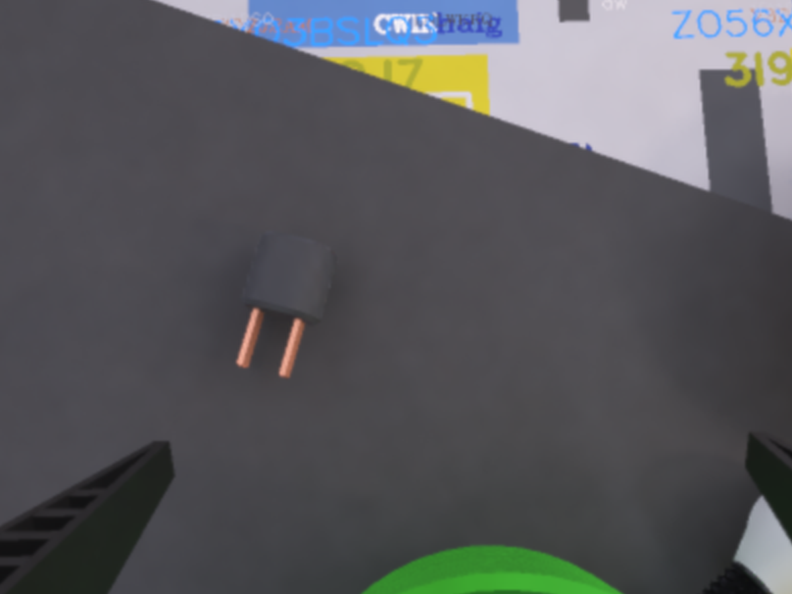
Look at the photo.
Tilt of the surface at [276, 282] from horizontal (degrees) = 1
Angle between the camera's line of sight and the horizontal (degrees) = 77
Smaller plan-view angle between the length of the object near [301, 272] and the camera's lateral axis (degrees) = 75
